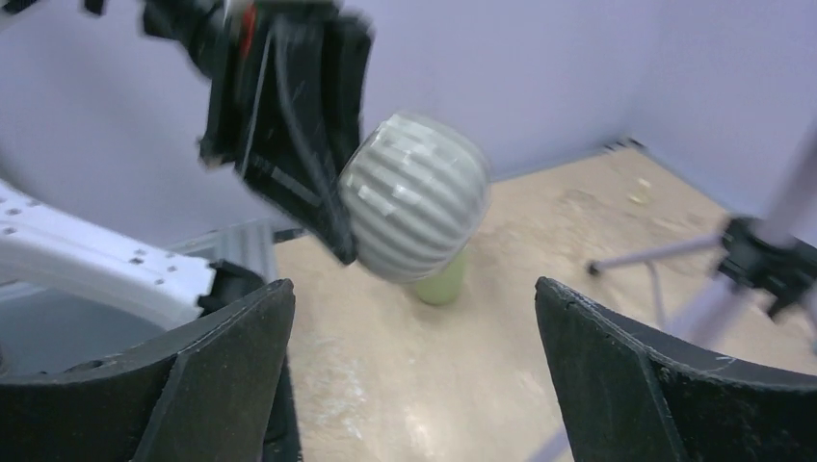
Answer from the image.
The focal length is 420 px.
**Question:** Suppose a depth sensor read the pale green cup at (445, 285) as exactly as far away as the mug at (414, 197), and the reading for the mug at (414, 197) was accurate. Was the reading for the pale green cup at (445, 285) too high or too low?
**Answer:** too low

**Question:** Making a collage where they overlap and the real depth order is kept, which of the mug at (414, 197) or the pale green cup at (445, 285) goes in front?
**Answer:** the mug

